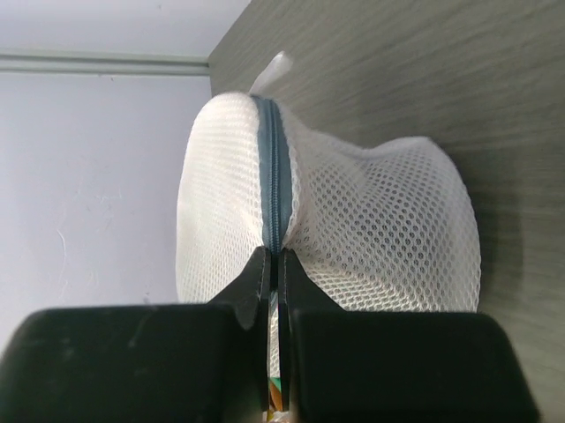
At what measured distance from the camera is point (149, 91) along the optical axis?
641 millimetres

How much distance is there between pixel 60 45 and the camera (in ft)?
1.749

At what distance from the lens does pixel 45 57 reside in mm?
553

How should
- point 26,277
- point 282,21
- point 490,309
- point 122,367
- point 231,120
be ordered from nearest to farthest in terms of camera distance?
1. point 122,367
2. point 231,120
3. point 490,309
4. point 282,21
5. point 26,277

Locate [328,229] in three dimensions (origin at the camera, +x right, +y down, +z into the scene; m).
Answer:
(0.020, 0.008, 0.151)

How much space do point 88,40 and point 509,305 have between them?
624mm

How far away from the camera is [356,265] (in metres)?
0.153

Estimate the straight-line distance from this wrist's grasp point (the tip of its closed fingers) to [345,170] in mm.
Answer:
54

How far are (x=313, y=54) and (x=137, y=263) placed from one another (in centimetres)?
53.2

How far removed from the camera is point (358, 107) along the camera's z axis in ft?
0.914

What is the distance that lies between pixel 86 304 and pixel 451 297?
26.41 inches

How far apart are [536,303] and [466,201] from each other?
0.062m

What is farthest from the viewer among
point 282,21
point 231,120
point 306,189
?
point 282,21

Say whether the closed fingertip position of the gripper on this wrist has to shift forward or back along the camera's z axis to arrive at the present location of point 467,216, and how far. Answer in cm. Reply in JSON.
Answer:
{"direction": "forward", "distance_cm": 3.2}

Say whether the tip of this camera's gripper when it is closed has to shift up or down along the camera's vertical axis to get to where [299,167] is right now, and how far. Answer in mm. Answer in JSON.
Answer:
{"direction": "up", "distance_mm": 36}

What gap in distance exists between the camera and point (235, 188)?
0.174m

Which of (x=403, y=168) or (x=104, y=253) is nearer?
(x=403, y=168)

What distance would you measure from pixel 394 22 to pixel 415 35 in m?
0.023

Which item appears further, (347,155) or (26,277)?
(26,277)

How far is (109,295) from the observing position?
659 mm

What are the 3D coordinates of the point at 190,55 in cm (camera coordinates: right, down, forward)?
(-17.0, -28.4, 62.4)

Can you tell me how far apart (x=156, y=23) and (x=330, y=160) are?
44.4 centimetres

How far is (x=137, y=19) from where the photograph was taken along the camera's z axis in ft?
1.523

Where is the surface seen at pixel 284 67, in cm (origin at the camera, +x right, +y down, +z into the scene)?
(0.1, -15.9, 38.0)

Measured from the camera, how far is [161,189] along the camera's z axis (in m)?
0.673

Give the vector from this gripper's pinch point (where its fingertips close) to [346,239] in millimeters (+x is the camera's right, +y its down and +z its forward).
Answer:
(31, -5, 5)

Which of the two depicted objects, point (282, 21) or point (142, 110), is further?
point (142, 110)
